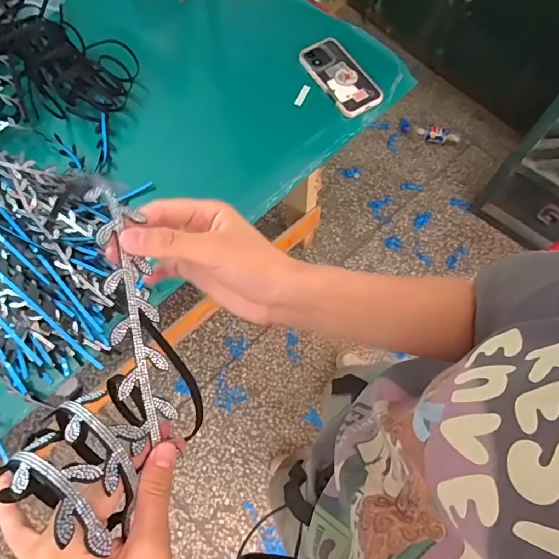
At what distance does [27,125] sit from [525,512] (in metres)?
0.839

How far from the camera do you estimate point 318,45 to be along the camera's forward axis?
78.9cm

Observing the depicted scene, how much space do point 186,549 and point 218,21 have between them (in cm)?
130.9

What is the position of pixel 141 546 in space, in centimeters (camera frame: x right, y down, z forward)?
(-6.7, 13.1, 19.8)

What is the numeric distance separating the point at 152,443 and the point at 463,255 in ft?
4.662

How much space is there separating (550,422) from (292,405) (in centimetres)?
113.1

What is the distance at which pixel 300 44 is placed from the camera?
0.814 m

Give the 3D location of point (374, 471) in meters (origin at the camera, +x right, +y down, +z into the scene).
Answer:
(0.074, 0.150, 0.319)

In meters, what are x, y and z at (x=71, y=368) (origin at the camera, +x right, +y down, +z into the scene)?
(-0.300, 0.130, 0.602)

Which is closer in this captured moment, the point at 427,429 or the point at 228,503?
the point at 427,429

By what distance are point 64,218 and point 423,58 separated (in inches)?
62.57

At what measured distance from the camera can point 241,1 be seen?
2.822ft

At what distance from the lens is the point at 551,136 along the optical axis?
3.756ft

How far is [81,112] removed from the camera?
753 mm

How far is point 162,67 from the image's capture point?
3.134 feet

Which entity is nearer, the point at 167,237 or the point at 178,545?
the point at 167,237

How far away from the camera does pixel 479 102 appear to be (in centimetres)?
161.2

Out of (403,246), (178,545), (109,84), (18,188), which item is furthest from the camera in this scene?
(403,246)

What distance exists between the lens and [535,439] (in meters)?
0.212

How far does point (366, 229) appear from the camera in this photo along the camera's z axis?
1502 millimetres

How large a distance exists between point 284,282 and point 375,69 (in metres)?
0.643

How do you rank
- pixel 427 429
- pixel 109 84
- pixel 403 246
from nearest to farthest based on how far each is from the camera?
pixel 427 429
pixel 109 84
pixel 403 246

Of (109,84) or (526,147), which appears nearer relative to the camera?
(109,84)
